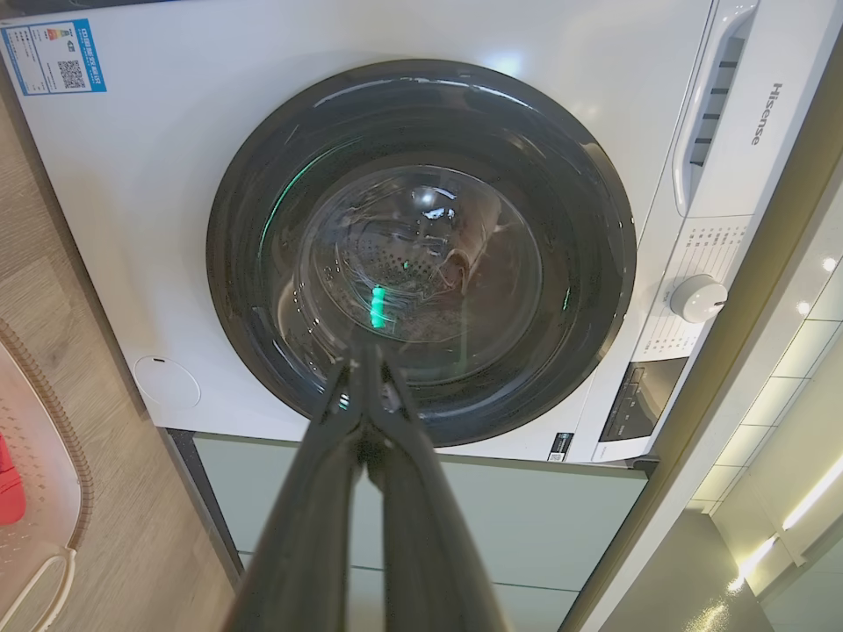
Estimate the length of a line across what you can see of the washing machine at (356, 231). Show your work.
Real size ≈ 80.6 cm
Endpoints: (70, 231), (753, 231)
Size in pixels = 753 - 70 = 683 px
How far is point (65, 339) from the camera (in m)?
0.591
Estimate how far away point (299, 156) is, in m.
0.437
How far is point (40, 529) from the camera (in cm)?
41.9
